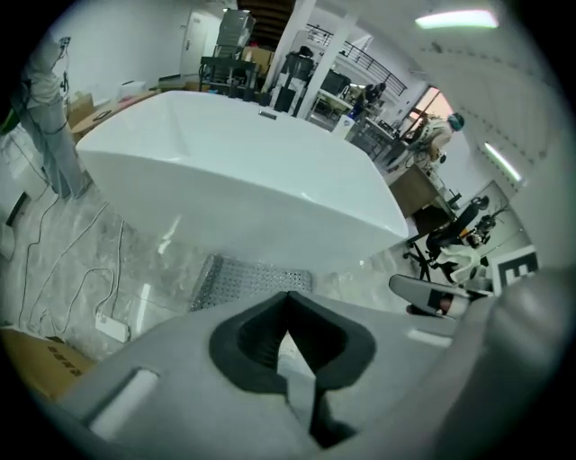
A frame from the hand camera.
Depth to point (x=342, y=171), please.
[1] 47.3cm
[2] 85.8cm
[2] 85.8cm
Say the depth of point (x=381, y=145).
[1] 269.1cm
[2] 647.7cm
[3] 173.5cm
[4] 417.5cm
[1] 269.1cm
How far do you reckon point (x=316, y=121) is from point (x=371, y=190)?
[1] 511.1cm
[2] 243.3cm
[2] 243.3cm
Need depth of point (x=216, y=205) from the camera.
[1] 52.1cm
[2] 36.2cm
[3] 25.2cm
[2] 36.2cm
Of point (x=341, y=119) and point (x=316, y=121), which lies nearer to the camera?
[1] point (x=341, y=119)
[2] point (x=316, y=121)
[1] point (x=341, y=119)
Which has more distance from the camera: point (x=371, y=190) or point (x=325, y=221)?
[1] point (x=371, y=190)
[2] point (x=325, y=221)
[1] point (x=371, y=190)
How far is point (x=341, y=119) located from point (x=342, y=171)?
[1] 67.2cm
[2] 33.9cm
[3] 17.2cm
[2] 33.9cm
